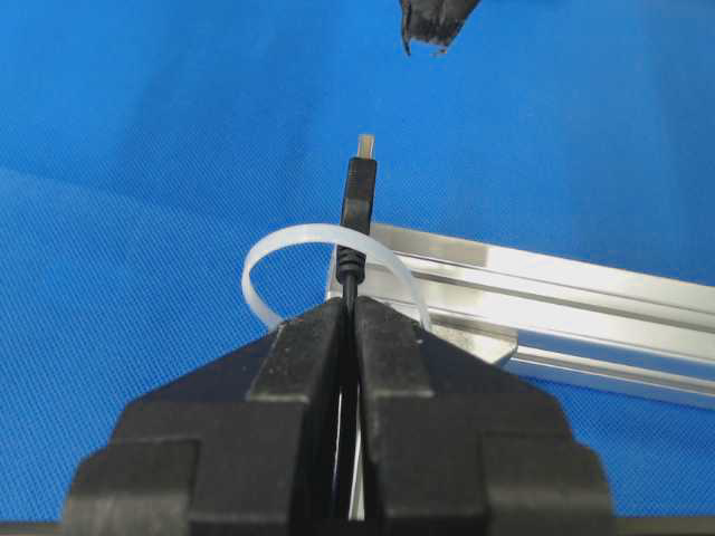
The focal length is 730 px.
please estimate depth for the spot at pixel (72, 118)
277 mm
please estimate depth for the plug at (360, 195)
165 mm
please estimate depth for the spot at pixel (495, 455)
81 mm
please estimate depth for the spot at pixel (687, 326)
224 mm
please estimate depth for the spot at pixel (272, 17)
329 mm
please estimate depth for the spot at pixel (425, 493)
78 mm
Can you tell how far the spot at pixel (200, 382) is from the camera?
102 mm
